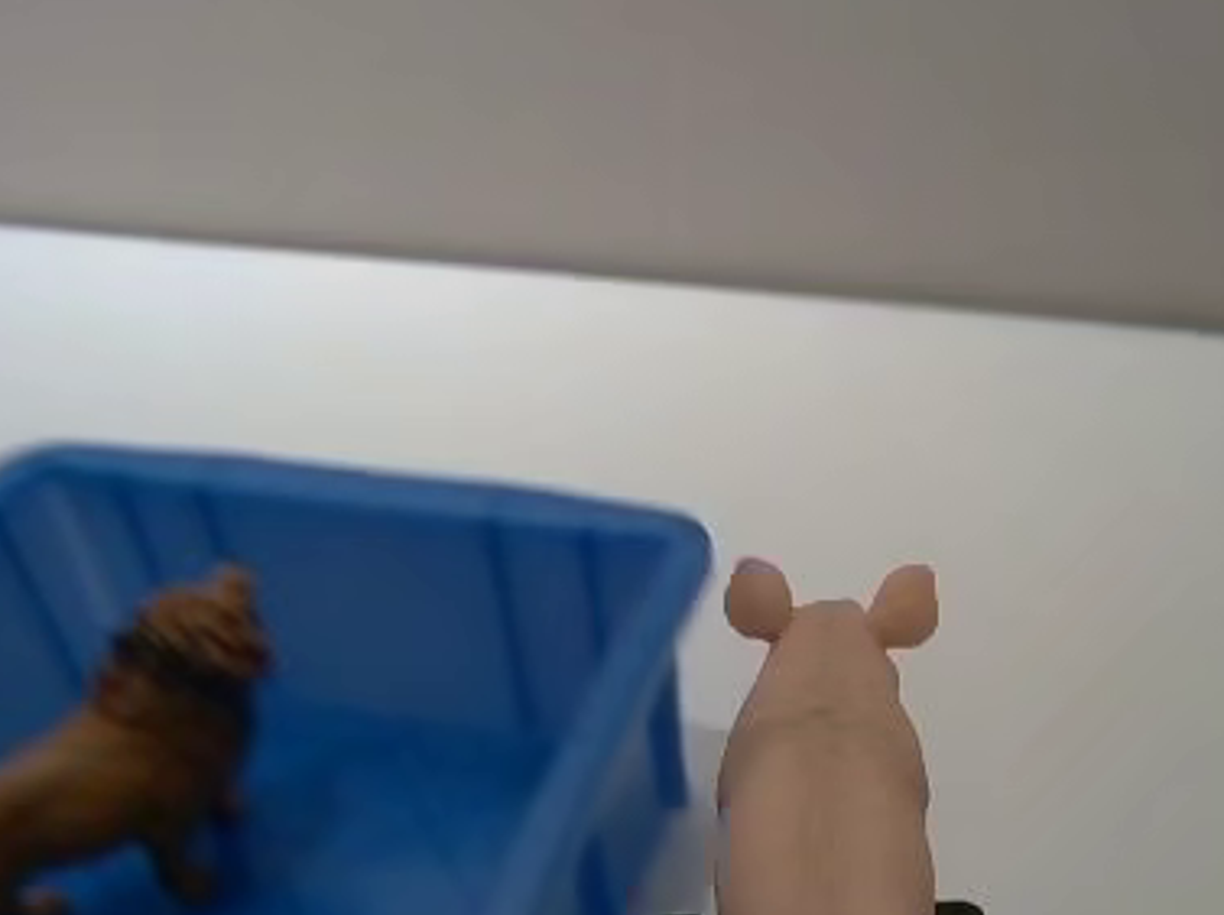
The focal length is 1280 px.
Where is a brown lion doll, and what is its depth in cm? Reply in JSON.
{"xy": [63, 803], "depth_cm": 25.3}
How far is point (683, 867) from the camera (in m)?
0.299
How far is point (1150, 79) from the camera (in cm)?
45.7
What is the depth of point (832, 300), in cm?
53.7
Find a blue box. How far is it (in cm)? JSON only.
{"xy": [560, 790], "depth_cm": 22.5}
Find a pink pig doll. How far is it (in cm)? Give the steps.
Location: (816, 858)
Endpoints: (715, 881), (933, 890)
Apparent size = √((933 − 715)² + (890 − 881)²) = 218 px
Physical size ≈ 2.7 cm
Distance from the camera = focal length × physical size ÷ apparent size = 1280 × 2.7 ÷ 218 = 15.9 cm
